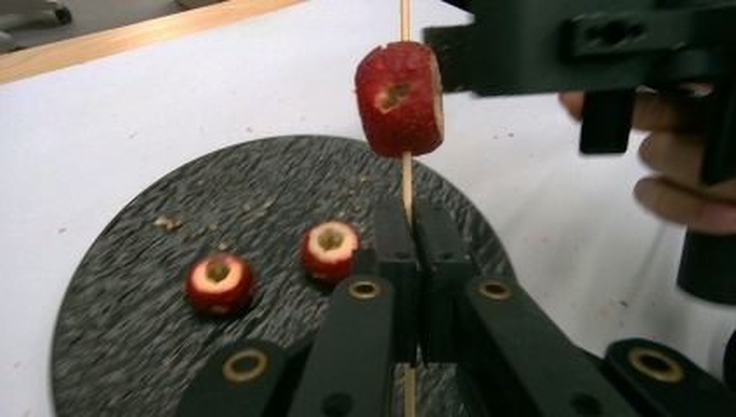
Is a dark round plate in the frame? Answer yes or no. yes
